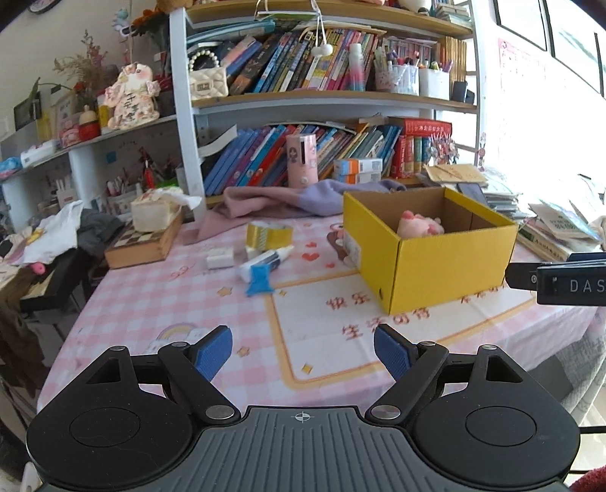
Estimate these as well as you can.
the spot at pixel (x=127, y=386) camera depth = 6.3 cm.
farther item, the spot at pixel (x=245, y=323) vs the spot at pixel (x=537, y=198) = The spot at pixel (x=537, y=198).
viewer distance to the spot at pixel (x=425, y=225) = 47.7 cm.
